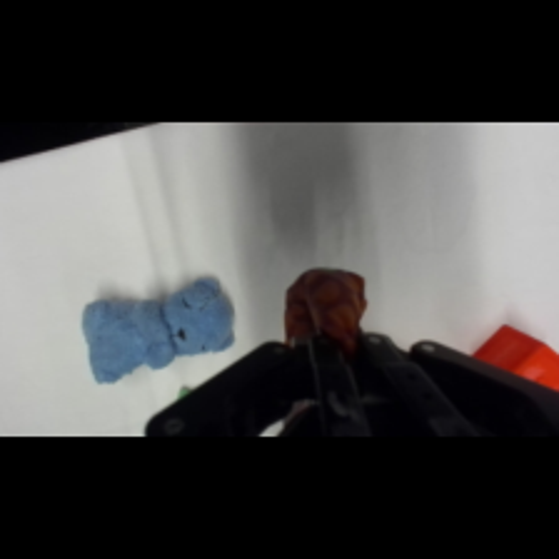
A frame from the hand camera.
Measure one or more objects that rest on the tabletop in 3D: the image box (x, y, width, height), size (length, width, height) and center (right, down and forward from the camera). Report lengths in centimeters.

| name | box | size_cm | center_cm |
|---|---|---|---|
| blue teddy bear | [82, 280, 153, 104] | [13.9, 7.7, 5.9] | [-11.8, 4.8, 30.6] |

